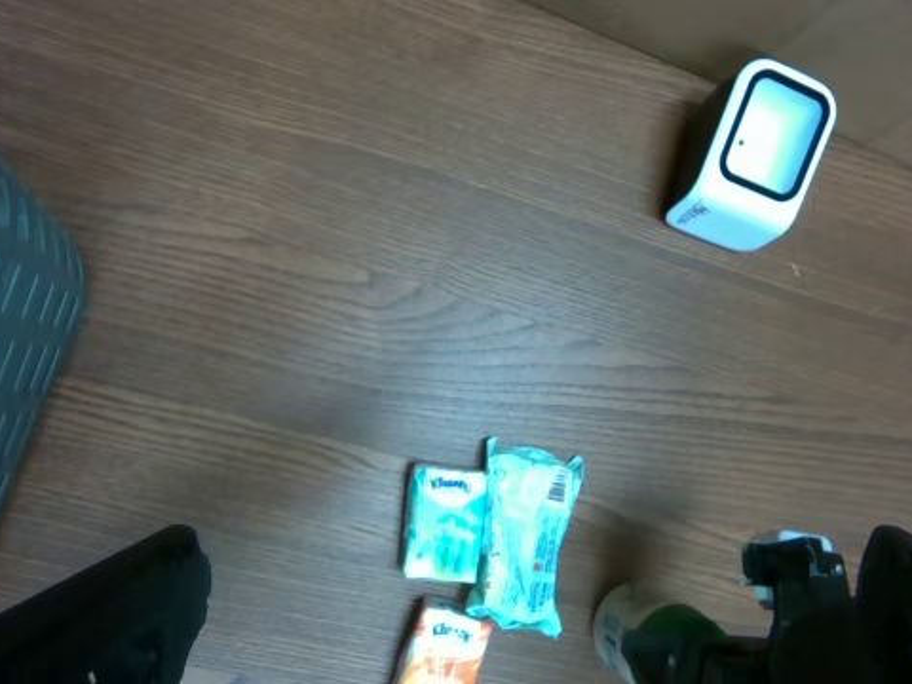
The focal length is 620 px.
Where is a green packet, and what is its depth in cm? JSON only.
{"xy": [447, 500], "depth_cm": 41.9}
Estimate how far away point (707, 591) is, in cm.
49.5
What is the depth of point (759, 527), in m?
0.51
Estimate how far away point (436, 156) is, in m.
0.47
